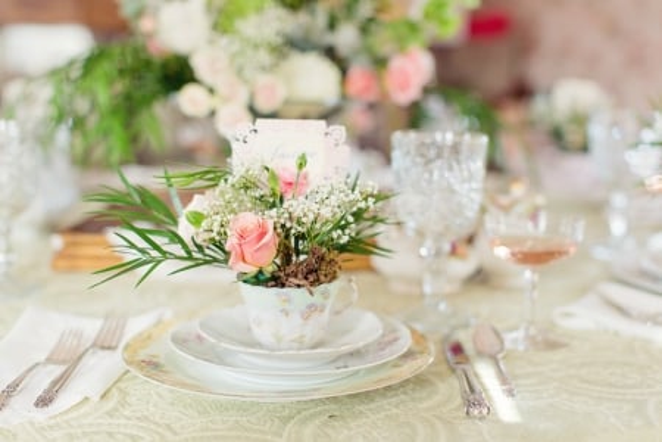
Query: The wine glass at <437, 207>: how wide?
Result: 0.08 meters
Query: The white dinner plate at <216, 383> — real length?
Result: 0.24 meters
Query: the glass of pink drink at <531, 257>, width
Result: 0.08 meters
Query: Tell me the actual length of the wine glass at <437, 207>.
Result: 0.19 meters
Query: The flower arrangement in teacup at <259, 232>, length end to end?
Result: 0.24 meters
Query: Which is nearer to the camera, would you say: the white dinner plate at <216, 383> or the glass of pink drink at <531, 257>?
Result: The white dinner plate
